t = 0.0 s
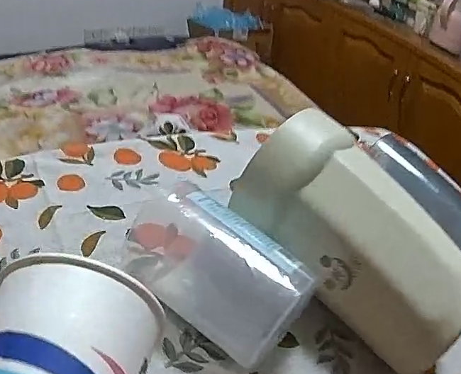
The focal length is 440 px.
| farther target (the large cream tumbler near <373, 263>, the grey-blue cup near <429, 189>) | The grey-blue cup. |
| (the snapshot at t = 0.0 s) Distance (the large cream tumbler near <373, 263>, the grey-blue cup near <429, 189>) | 123 millimetres. |
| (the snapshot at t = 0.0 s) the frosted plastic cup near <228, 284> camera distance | 178 millimetres. |
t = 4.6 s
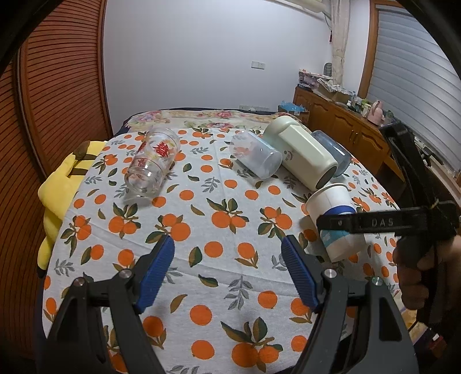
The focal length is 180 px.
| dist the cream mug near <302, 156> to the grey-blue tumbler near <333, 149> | 119 millimetres. |
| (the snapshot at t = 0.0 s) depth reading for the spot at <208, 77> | 1248 millimetres. |
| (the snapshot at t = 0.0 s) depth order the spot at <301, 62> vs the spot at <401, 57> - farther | The spot at <301, 62>. |
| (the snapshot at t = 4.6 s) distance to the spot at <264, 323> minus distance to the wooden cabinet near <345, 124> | -1206 millimetres. |
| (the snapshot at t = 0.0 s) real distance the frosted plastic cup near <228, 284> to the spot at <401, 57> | 1563 millimetres. |
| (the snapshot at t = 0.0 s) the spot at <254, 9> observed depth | 2106 millimetres. |
